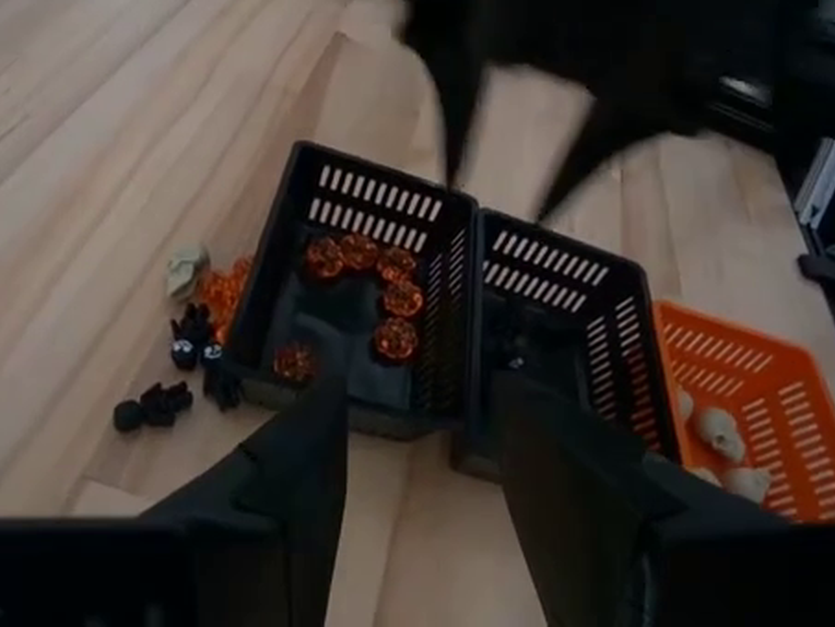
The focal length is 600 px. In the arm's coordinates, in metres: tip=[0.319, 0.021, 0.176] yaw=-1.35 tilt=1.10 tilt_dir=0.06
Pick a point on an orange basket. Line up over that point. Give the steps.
Orange basket: at (747, 375)
Where the gripper would land: below the image
Error right in the image ≈ 0.277 m
Error up in the image ≈ 0.158 m
Image right, in the arm's axes = (cos(yaw), sin(yaw)) = (cos(-1.35), sin(-1.35)) = (0.219, -0.976)
Image up, in the arm's axes = (-sin(yaw), cos(yaw)) = (0.976, 0.219)
Move = error right × image right + error up × image up = 0.277 × (0.219, -0.976) + 0.158 × (0.976, 0.219) = (0.215, -0.236) m
Target = tip + move = (0.319, 0.021) + (0.215, -0.236) = (0.534, -0.215) m
Length of the move = √(0.215² + (-0.236)²) = 0.319 m
Lined up already (within 0.02 m)? 0.319 ≥ 0.02, so no
